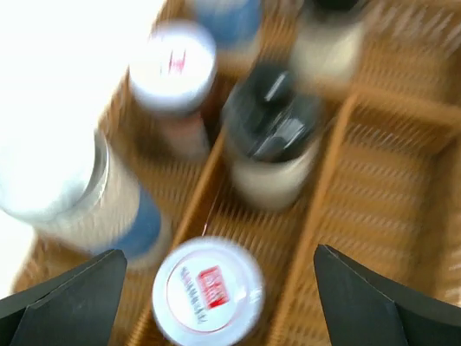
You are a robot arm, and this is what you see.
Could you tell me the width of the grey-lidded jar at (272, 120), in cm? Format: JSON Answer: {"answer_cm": 5.8}
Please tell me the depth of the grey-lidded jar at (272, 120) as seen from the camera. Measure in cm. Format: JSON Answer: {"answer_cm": 19.5}
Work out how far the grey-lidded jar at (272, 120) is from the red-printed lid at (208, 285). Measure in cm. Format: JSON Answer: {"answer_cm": 10.0}
